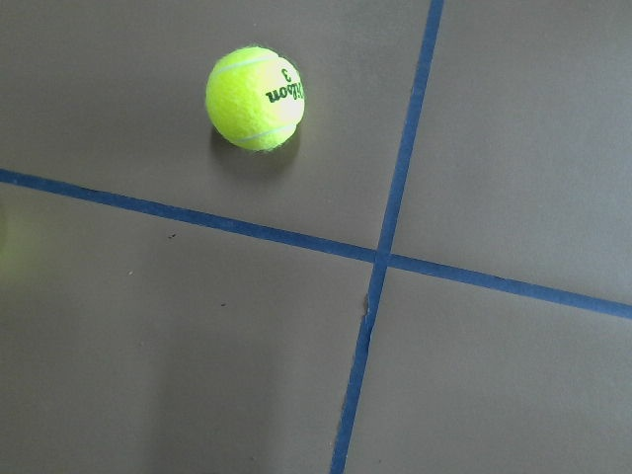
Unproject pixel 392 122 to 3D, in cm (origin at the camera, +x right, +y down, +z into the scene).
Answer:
(5.8, -8.6, 35.1)

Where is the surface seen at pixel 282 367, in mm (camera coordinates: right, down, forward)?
(-26, 100, 343)

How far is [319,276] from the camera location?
346 millimetres

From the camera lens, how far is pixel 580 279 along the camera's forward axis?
34.3 cm

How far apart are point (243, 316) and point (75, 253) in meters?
0.138

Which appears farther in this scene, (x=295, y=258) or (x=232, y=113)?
(x=295, y=258)

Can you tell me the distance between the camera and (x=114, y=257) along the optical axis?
0.349m

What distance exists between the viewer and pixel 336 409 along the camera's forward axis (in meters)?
0.341

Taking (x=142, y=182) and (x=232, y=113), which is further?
(x=142, y=182)

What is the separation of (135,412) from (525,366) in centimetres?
29.4

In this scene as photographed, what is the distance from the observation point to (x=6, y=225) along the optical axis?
1.154ft

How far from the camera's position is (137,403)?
344 mm

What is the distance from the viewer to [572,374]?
34.0 centimetres

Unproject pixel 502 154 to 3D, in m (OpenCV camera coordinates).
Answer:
(0.141, -0.062, 0.349)

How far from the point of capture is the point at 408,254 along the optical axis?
34.6cm

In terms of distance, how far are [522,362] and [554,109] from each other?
195 millimetres

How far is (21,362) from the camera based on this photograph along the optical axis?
346 mm

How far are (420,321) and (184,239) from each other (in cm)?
19.0

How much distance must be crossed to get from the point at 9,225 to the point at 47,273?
0.048m

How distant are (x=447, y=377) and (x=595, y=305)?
124 millimetres
